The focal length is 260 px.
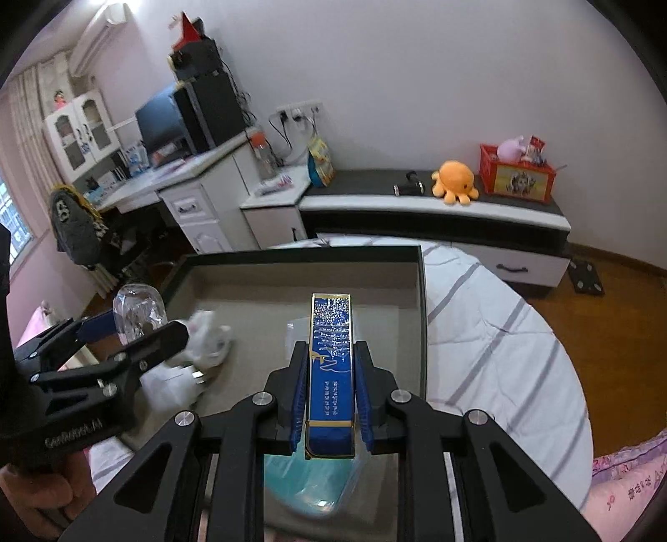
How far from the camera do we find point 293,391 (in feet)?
0.271

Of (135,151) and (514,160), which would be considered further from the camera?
(135,151)

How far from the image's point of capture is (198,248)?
1207 millimetres

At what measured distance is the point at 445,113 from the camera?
2.833ft

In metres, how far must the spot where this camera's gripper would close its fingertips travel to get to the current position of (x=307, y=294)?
0.152

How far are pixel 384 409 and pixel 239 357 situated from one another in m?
0.199

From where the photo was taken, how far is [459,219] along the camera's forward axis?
0.854m

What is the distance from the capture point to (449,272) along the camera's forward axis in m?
0.258

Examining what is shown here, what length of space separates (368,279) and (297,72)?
119.1cm

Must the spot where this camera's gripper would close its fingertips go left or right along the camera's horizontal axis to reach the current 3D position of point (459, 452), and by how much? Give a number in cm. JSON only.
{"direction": "right", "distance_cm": 3.9}

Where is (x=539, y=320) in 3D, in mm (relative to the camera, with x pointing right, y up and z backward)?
(211, -35, -192)

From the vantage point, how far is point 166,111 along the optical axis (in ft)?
3.276

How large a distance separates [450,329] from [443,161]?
44.48 inches

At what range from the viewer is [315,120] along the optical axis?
107.2 cm

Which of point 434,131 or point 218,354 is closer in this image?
point 218,354

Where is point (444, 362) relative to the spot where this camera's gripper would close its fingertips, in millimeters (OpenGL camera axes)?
(96, -29, -67)

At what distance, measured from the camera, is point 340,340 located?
0.367 ft

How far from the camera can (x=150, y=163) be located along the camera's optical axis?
1.462 meters

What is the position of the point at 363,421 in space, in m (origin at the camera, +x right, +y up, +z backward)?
(0.011, -0.044, -0.075)

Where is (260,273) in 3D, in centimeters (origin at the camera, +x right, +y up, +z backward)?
(-7.7, 1.4, -28.3)

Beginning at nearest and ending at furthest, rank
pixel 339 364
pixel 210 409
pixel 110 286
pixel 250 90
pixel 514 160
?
pixel 339 364, pixel 210 409, pixel 514 160, pixel 250 90, pixel 110 286

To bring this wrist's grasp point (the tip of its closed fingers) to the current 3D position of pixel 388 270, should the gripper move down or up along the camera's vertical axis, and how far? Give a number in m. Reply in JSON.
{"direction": "up", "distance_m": 0.051}

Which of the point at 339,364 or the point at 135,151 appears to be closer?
the point at 339,364

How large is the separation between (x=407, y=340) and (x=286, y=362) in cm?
11.1

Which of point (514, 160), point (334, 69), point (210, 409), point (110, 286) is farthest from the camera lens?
point (110, 286)

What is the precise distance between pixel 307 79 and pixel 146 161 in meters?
1.424

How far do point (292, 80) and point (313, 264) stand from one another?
3.861 ft
